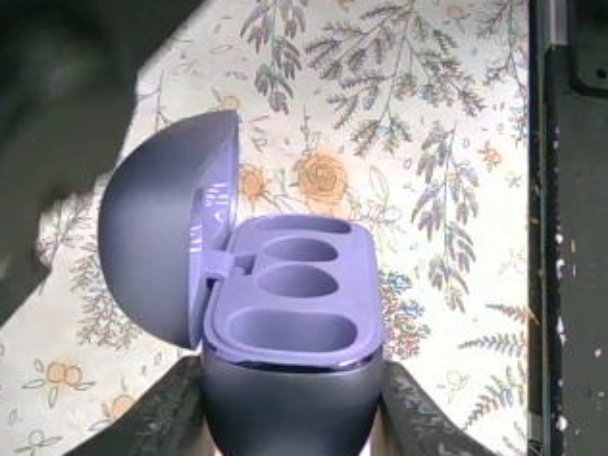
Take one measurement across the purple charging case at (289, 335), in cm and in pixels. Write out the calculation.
Actual size ≈ 5.6 cm
Endpoints: (152, 139), (365, 443)
Apparent size = √((365 - 152)² + (443 - 139)²) = 371 px
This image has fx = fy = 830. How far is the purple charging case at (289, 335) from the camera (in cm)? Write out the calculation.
Distance from the camera = focal length × actual size / apparent size = 830 × 5.6 / 371 = 12.5 cm
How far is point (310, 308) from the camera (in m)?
0.123
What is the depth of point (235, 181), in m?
0.142
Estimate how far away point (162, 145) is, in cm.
12.8
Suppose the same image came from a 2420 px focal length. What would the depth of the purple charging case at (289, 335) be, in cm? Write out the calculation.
Distance from the camera = focal length × actual size / apparent size = 2420 × 5.6 / 371 = 36.5 cm
